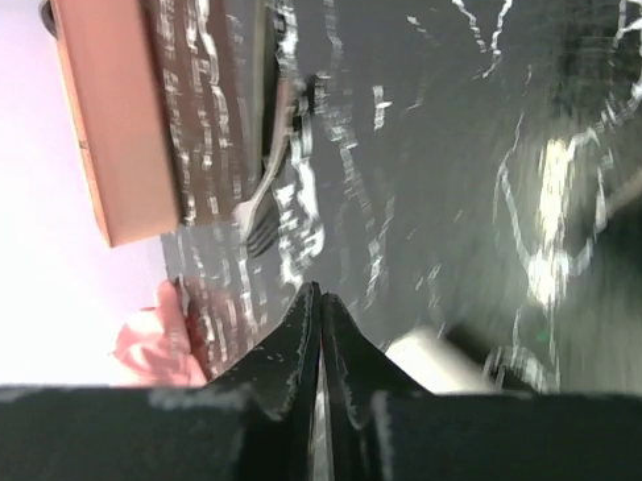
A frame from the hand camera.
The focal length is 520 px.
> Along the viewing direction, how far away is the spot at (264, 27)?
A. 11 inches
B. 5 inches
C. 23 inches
A
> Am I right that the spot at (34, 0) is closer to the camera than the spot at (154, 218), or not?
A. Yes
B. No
B
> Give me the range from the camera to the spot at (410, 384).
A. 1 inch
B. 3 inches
B
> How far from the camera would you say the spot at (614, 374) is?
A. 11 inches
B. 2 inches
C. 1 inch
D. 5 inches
D
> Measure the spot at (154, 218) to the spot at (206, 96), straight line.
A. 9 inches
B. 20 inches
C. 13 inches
A
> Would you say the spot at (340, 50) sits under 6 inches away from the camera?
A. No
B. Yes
A
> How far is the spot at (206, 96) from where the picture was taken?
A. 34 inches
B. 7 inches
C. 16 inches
C
